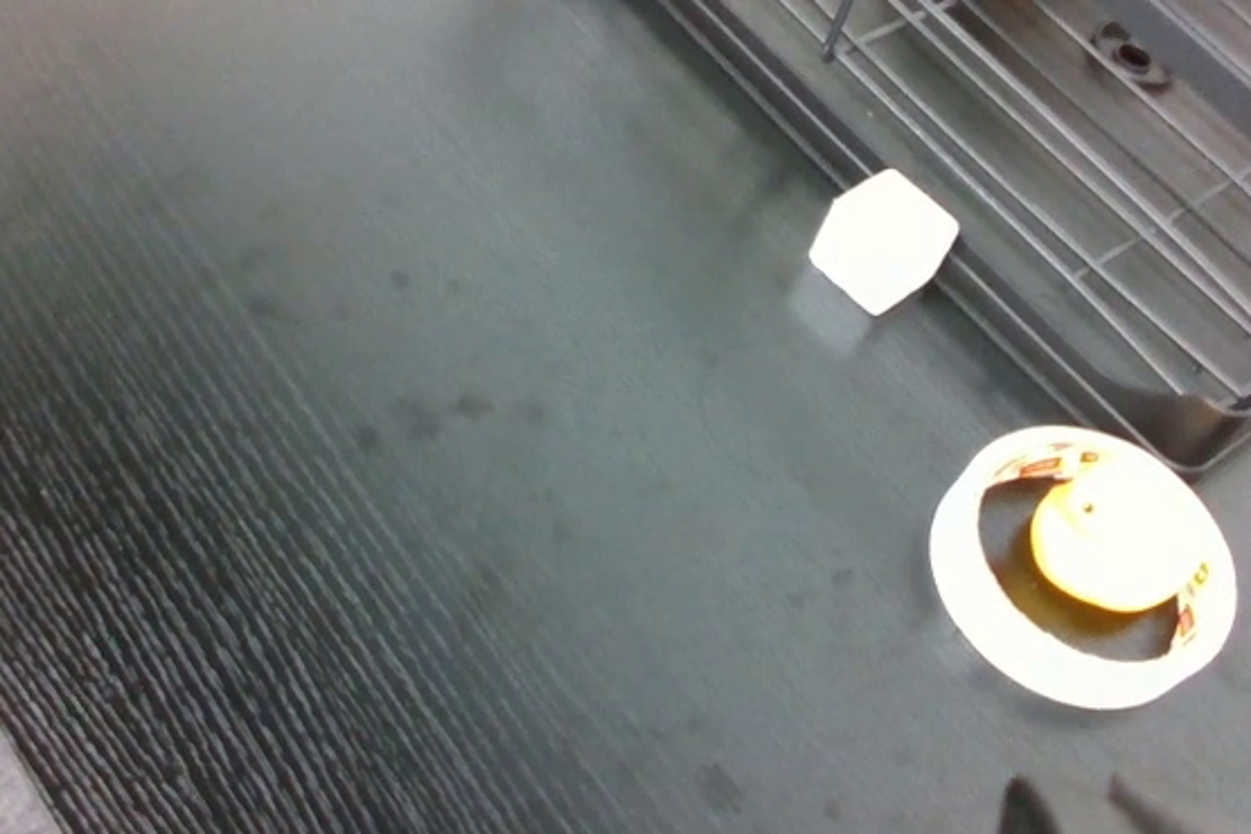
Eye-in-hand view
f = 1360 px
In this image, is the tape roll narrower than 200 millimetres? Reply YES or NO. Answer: YES
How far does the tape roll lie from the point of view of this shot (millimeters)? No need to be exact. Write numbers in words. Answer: four hundred thirty-one millimetres
